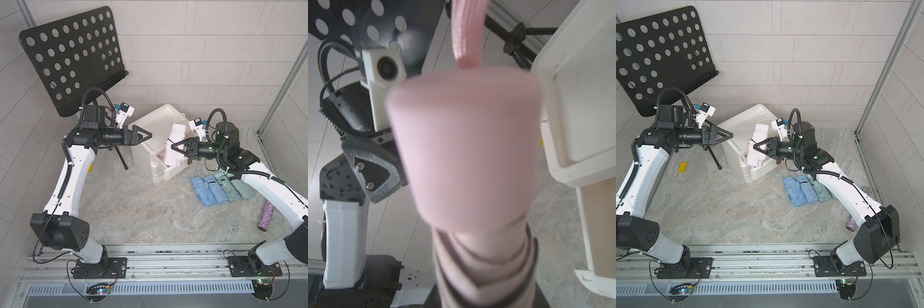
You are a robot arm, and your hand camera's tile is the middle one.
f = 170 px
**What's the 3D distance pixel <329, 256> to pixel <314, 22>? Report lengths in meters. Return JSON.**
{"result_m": 0.409}

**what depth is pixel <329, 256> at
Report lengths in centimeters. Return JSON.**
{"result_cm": 33.1}

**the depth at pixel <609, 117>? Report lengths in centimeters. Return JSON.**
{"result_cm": 16.3}

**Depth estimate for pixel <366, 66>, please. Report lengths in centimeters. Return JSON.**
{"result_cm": 21.1}

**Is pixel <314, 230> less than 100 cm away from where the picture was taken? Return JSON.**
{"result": true}

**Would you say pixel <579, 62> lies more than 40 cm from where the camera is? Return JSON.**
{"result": false}

